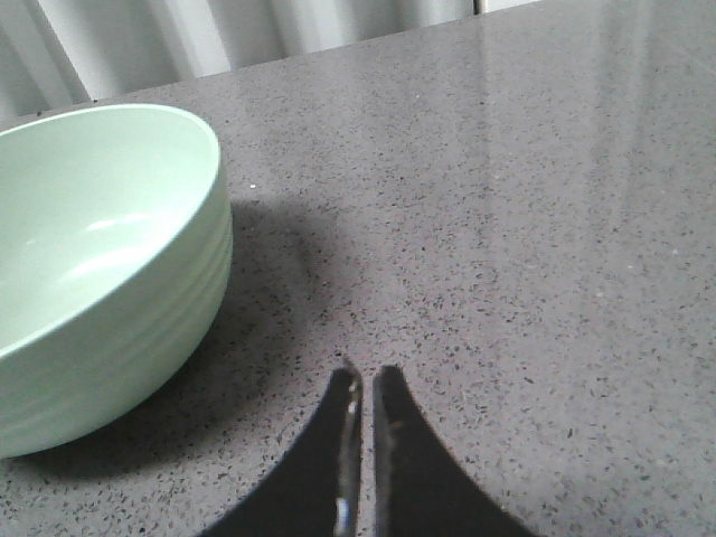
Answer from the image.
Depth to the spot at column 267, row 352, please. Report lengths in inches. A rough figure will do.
around 11in
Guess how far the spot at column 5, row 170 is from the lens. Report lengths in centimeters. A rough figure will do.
around 31cm
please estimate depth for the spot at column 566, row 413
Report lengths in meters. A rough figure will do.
around 0.22m
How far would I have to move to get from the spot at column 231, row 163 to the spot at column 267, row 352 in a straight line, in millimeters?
around 212mm
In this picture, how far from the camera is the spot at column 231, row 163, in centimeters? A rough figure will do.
around 44cm
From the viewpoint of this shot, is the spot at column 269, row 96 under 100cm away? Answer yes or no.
yes
